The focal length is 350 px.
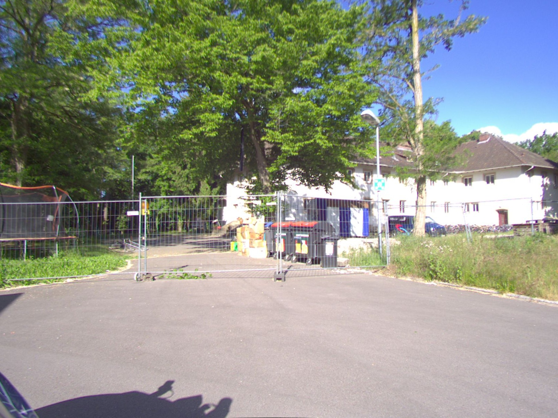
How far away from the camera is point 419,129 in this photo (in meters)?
19.5

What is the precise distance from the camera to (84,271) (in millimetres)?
9906

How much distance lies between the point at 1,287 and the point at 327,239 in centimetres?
840

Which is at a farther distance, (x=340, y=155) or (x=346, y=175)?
(x=346, y=175)

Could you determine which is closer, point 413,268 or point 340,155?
point 413,268

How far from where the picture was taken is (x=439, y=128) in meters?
18.7

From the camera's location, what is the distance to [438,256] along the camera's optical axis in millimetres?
8541

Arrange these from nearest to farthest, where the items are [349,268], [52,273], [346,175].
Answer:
1. [52,273]
2. [349,268]
3. [346,175]

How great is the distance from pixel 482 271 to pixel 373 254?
375 centimetres

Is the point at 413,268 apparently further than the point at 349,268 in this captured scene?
No

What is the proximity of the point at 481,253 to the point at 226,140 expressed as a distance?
458 inches

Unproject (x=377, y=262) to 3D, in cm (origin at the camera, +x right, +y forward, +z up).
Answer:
(303, 1081, -160)

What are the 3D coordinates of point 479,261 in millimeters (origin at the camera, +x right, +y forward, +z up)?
(4710, 8270, -1204)

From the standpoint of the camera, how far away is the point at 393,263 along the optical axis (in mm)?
9853

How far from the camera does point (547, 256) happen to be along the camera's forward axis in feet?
26.7

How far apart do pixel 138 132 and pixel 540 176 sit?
45101 mm

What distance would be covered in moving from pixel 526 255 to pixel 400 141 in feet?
36.5

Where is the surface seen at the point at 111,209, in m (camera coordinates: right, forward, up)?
(-37.88, 78.05, -0.10)

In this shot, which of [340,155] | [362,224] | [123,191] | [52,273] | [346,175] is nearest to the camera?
[52,273]

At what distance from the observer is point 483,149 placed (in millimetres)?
45377

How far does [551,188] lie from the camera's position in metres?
42.3

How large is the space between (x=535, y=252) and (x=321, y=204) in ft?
44.3

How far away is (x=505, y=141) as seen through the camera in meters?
46.1
